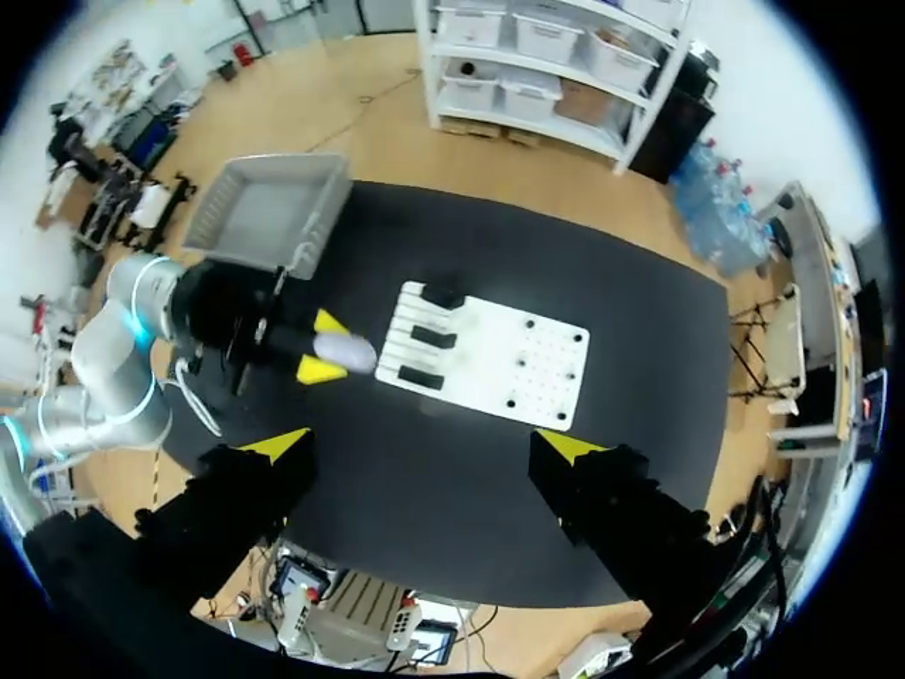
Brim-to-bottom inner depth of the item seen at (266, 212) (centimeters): 8
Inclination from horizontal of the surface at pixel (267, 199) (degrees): 2
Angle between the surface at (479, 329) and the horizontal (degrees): 0
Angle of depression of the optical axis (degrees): 78
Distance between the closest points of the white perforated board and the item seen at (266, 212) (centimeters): 15
